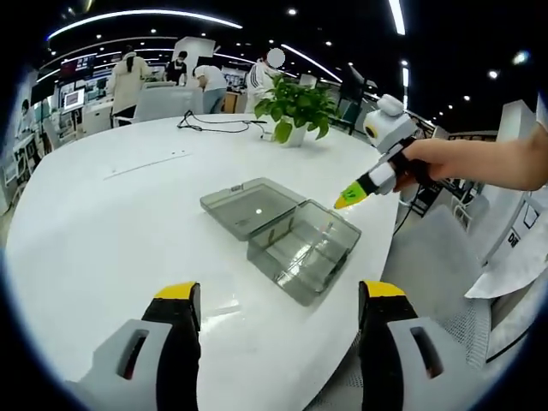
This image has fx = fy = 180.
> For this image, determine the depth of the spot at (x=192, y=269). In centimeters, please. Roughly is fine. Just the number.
21
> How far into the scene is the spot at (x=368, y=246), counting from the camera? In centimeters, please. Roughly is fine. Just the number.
33
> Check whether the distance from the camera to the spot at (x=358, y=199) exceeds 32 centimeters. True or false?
False
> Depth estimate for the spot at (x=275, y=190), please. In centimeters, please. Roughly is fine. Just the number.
37
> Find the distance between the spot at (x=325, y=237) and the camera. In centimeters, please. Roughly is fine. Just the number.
32
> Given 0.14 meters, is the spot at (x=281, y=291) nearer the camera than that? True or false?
False
